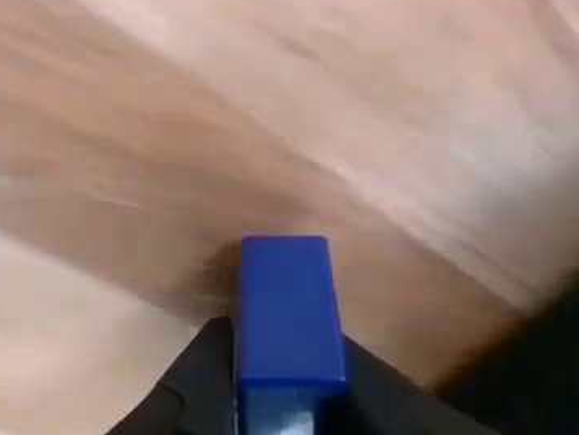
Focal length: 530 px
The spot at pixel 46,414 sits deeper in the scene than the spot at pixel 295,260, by 2.6 centimeters.
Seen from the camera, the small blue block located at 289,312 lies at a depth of 7.8 centimeters.
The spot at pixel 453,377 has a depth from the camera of 13.3 centimeters.
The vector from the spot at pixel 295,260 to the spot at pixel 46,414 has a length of 7.5 centimeters.
